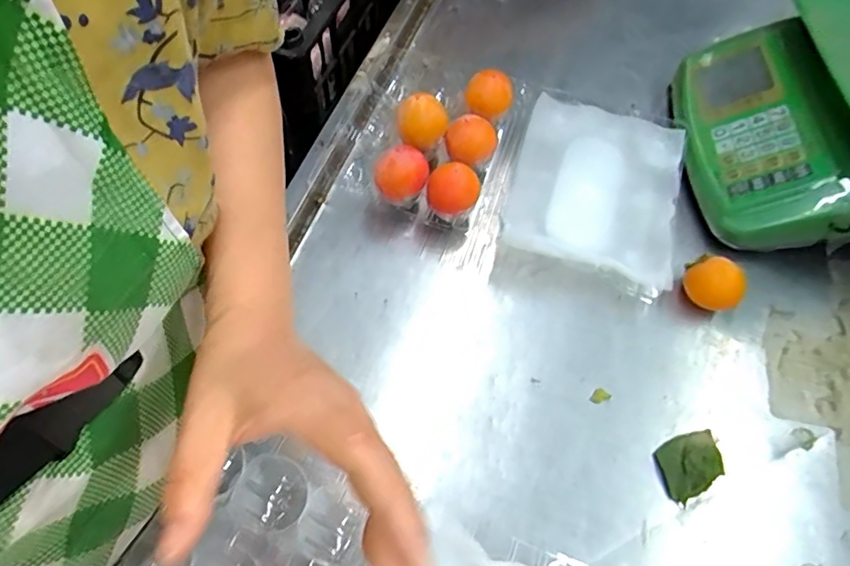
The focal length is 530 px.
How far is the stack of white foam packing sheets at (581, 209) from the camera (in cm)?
48.8
